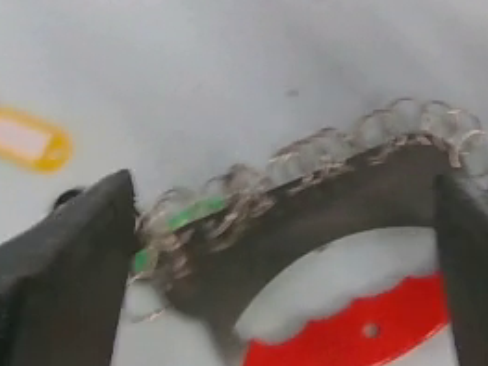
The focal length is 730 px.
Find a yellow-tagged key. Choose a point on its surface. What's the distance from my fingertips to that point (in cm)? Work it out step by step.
Where the fingertips would meet: at (281, 192), depth ~ 14.9 cm
Yellow-tagged key: at (6, 132), depth ~ 34.4 cm
Forward = object depth - fingertip depth = 34.4 - 14.9 = 19.5 cm
Right of the fingertips ~ -13.3 cm
Down from the fingertips ~ -0.5 cm
Straight-line distance = sqrt(forward**2 + right**2 + down**2) = sqrt(19.5**2 + (-13.3)**2 + (-0.5)**2) = 23.6 cm
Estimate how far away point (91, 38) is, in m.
0.37
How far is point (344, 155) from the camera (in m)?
0.35
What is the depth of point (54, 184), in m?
0.34
